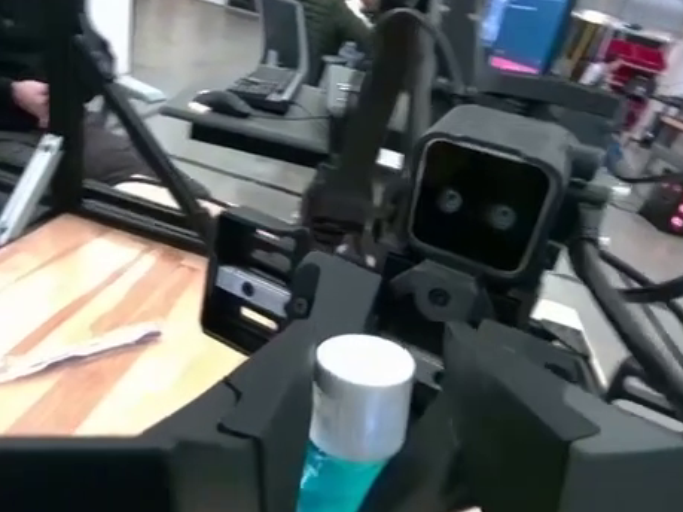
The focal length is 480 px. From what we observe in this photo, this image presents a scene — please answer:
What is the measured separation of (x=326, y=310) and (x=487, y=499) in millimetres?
79

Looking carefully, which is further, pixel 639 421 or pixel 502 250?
pixel 502 250

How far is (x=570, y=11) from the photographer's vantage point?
737 millimetres

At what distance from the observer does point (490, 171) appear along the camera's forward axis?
0.517 feet

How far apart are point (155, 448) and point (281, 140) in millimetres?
980

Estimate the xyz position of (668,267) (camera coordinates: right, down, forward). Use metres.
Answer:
(2.334, 0.079, 3.464)

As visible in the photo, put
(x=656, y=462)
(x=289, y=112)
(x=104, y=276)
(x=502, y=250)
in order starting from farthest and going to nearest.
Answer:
(x=289, y=112) > (x=104, y=276) > (x=502, y=250) > (x=656, y=462)

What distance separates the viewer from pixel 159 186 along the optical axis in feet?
2.56

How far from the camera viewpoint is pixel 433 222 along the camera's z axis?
0.17 meters

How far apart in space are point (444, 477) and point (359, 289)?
61 millimetres

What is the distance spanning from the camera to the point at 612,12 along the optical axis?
4976 millimetres

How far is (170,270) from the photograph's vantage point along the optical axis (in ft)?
2.00

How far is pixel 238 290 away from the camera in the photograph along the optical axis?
19.6cm

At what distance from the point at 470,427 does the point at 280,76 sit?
1339 mm

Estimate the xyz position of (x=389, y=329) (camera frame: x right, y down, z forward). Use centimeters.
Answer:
(1.7, 2.6, 17.2)

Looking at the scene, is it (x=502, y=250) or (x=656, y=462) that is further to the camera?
(x=502, y=250)

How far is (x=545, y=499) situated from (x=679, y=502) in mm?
24

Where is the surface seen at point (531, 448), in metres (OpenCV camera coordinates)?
(0.026, 0.027, 0.067)

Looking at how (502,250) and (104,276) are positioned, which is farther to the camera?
(104,276)

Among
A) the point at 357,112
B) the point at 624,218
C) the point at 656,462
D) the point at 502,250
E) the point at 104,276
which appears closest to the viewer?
the point at 656,462

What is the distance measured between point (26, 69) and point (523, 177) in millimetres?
1444

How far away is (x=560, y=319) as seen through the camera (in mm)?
706

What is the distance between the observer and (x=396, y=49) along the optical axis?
45.0 centimetres
